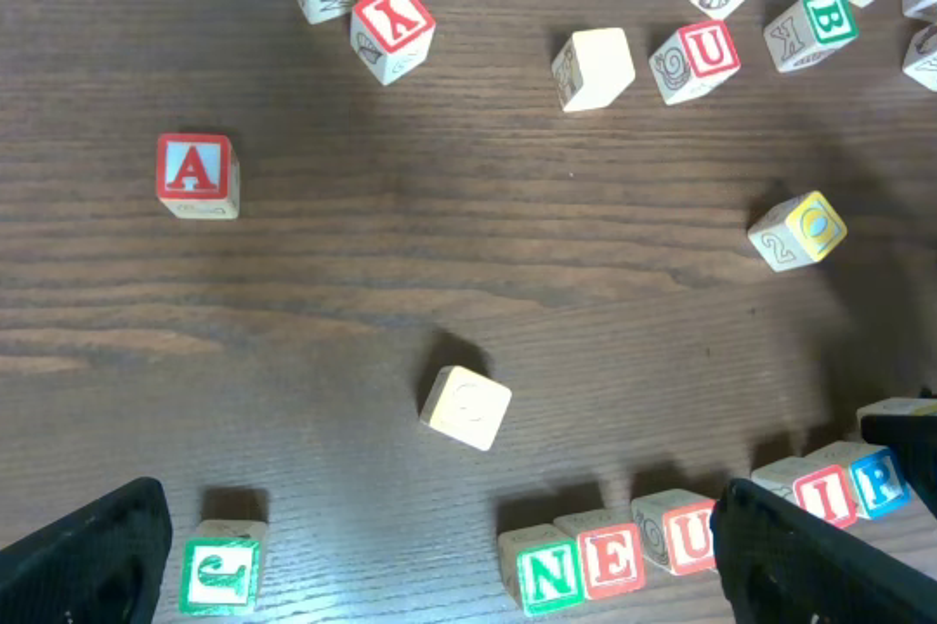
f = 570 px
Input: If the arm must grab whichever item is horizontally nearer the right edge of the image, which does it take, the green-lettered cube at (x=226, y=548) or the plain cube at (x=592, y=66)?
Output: The plain cube.
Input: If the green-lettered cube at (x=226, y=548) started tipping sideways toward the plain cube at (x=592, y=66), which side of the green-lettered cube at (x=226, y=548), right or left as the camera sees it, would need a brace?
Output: Right.
